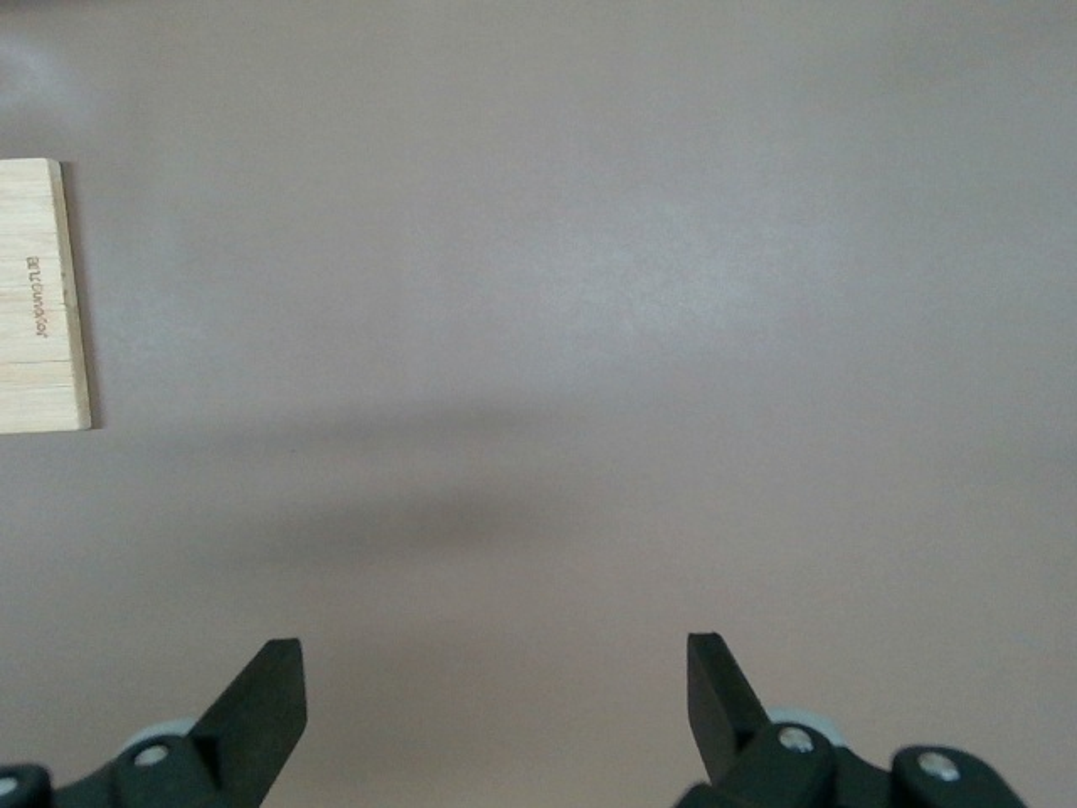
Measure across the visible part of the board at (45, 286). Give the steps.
Physical size ≈ 23.7 cm
Opposite edges: (45, 160), (45, 431)
Size in the image = 431 - 160 = 271 px
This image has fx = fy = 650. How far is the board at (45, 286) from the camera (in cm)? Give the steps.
Distance from the camera = focal length · physical size / size in the image = 650 · 23.7 / 271 = 56.8 cm
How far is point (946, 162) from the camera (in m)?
0.56
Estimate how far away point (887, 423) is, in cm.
58.1
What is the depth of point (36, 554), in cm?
61.1
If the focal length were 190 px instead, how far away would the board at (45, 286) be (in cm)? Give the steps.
Distance from the camera = focal length · physical size / size in the image = 190 · 23.7 / 271 = 16.6 cm
